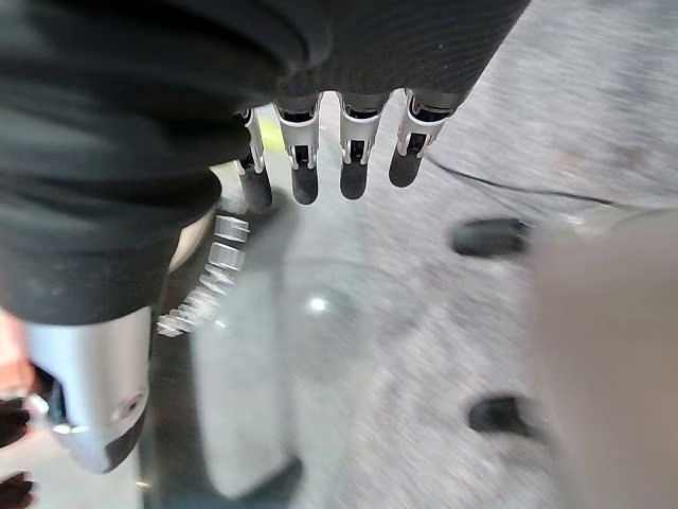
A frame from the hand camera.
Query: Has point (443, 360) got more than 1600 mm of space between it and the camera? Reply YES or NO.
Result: NO
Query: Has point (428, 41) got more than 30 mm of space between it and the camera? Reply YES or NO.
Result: YES
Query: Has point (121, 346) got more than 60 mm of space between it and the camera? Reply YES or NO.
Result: YES
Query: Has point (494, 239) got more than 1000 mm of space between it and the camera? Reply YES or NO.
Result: NO
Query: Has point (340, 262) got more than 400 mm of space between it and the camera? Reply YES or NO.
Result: YES
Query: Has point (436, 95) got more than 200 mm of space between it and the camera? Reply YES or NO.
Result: NO
